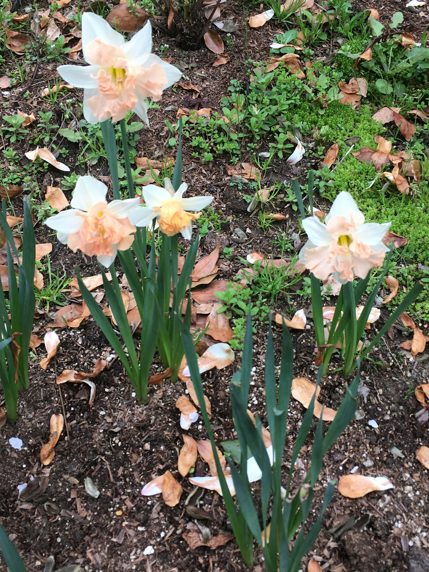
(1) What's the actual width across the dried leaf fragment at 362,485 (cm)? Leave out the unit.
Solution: 2.3
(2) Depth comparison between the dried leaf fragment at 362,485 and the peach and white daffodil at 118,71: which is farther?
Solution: dried leaf fragment
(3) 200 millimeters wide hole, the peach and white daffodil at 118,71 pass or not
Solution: yep
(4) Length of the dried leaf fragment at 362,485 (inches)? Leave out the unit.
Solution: 2.3
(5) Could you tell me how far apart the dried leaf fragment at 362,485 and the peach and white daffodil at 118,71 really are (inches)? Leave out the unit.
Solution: 19.2
